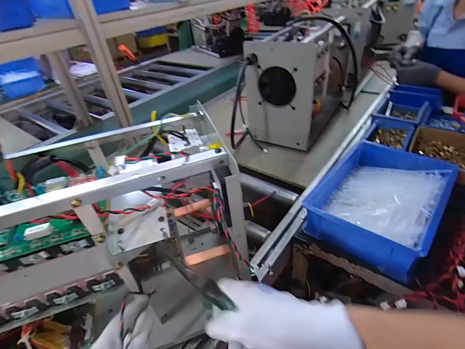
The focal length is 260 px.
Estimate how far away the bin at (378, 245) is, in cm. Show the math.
Opposite edges: (309, 193), (427, 255)
Actual size: about 28.2 cm
Size in the image = sqrt((427 - 309)^2 + (255 - 193)^2) = 133 px
Depth = focal length * actual size / size in the image = 260 * 28.2 / 133 = 55.1 cm
